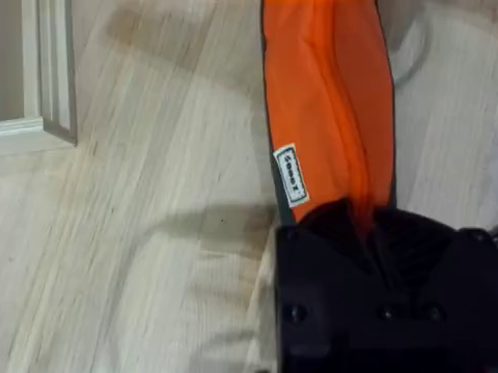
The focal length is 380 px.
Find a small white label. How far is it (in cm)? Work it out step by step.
Position in the image: (285, 153)
Edge pixels: (283, 147), (301, 204)
Size in pixels = √((301 - 283)² + (204 - 147)²) = 60 px
Actual size ≈ 3.7 cm
Depth = focal length · actual size / size in pixels = 380 · 3.7 / 60 = 23.4 cm
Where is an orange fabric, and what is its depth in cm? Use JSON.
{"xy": [329, 79], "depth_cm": 20.2}
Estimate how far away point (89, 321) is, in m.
0.271
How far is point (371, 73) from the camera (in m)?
0.229
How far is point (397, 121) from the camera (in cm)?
28.4
